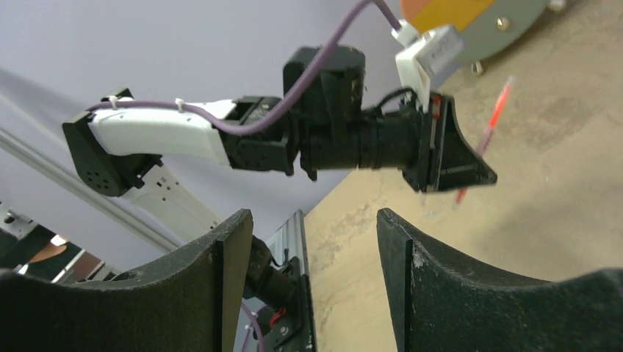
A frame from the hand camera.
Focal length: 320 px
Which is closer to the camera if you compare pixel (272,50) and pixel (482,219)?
pixel (482,219)
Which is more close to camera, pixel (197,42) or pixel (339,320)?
pixel (339,320)
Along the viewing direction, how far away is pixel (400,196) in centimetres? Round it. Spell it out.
fifty-six centimetres
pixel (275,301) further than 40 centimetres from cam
yes
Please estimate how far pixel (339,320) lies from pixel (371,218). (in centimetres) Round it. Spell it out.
nineteen centimetres
